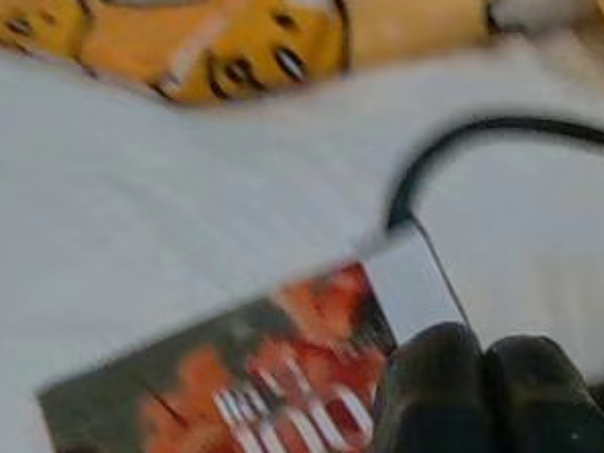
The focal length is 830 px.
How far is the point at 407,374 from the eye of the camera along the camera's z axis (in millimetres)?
83

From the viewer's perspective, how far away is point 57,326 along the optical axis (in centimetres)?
35.1

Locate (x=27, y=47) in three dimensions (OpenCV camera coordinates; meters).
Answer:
(-0.170, -0.112, 0.556)

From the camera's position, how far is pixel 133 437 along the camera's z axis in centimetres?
29.7

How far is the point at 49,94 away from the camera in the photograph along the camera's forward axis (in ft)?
1.689

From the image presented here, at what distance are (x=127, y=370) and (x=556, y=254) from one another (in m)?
0.178

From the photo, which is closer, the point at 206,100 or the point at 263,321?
the point at 263,321

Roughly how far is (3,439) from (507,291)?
0.196m

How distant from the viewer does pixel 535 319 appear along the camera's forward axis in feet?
1.033

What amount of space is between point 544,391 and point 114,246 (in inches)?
13.11

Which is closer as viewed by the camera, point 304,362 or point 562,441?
point 562,441

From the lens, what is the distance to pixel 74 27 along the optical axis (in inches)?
21.77

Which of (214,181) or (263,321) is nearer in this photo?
(263,321)

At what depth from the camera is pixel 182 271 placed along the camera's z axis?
36.8cm

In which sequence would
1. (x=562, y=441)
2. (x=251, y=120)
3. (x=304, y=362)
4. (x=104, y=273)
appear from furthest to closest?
(x=251, y=120) > (x=104, y=273) > (x=304, y=362) > (x=562, y=441)

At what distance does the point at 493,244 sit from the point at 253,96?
18.9cm

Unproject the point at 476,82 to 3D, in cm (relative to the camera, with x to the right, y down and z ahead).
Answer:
(9.6, -7.9, 45.1)

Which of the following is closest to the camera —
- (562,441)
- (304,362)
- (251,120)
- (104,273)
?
(562,441)

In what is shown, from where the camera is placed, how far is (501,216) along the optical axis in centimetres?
36.4

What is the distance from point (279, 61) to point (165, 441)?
0.252 m

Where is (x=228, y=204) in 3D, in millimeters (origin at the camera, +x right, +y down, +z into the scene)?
(-33, -10, 404)

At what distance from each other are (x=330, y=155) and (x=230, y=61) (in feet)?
0.317

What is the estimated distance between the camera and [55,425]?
308 mm
